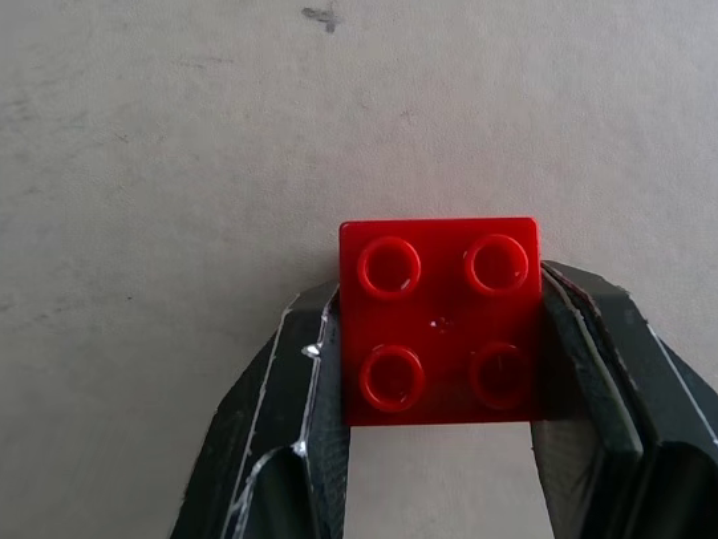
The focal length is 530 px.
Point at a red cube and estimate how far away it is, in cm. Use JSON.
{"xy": [438, 317], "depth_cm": 7.9}
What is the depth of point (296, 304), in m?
0.080
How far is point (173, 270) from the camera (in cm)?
10.6
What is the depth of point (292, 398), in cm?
6.3
